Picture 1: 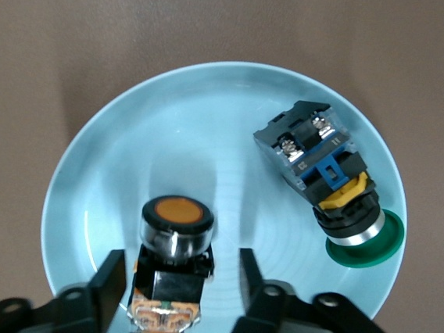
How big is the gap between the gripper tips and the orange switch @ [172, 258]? about 0.024 m
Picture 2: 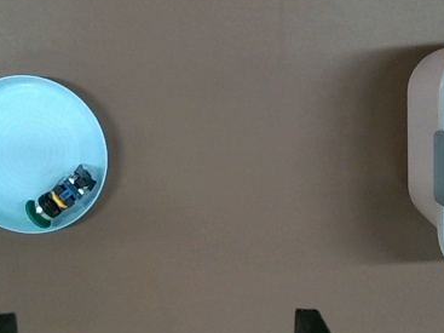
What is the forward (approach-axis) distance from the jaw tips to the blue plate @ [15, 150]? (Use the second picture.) about 0.390 m
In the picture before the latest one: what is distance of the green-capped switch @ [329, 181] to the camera about 0.128 m
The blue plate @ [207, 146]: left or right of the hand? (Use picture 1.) right
